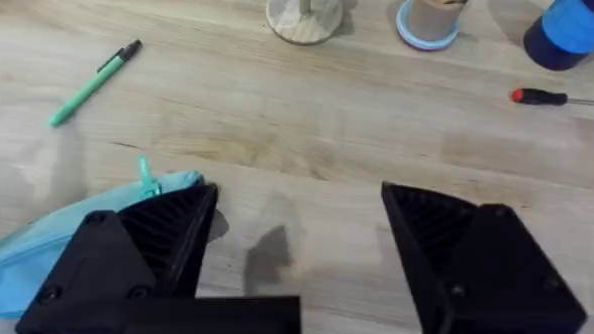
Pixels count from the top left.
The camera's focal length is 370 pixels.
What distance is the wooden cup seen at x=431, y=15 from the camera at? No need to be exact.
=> 42 centimeters
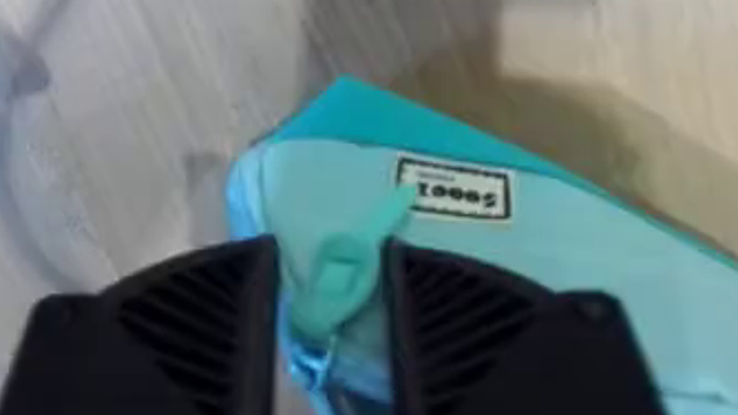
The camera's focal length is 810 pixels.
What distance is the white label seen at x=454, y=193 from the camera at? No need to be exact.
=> 23 centimeters
